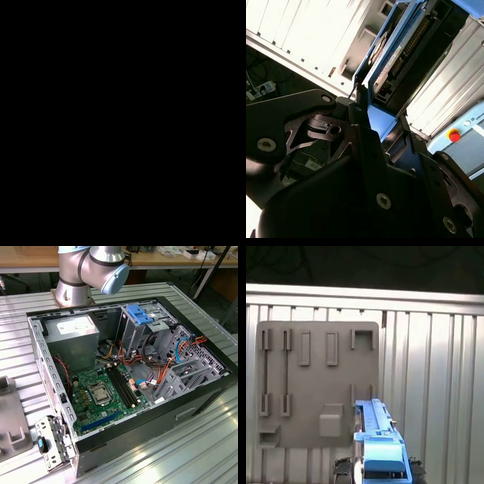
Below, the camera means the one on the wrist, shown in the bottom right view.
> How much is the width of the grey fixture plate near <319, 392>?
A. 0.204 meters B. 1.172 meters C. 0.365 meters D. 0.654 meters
A
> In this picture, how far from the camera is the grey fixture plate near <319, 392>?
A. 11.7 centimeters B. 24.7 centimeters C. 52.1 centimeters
C
